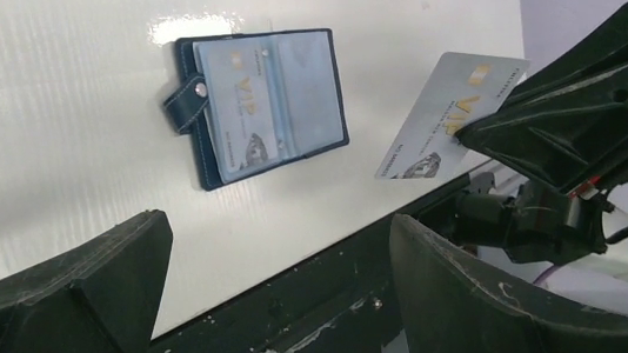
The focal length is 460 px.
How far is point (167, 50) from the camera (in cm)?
29.8
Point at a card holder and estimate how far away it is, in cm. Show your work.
Pixel: (256, 102)
Opposite edges: (242, 34), (265, 171)
Size in the image = √((265 - 242)² + (171 - 34)²) = 139 px
Real size ≈ 10.1 cm
Depth = focal length × real size / size in the image = 460 × 10.1 / 139 = 33.4 cm
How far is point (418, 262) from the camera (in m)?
0.113
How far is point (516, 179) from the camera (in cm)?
69.2
